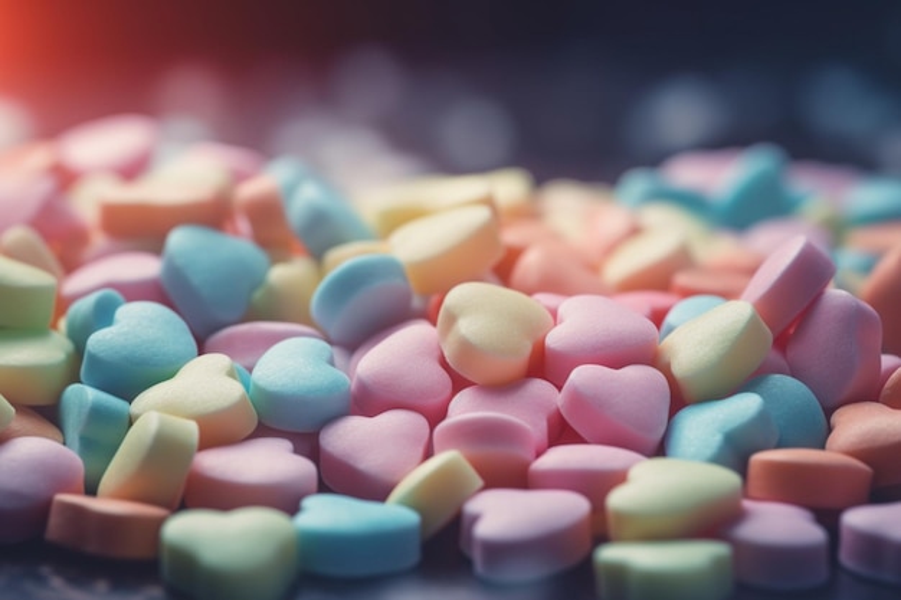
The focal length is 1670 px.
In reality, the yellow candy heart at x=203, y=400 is 1.4 centimetres wide.
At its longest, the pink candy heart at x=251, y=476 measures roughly 1.5 centimetres.
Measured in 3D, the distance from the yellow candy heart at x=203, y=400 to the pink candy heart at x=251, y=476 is 1.3 centimetres.
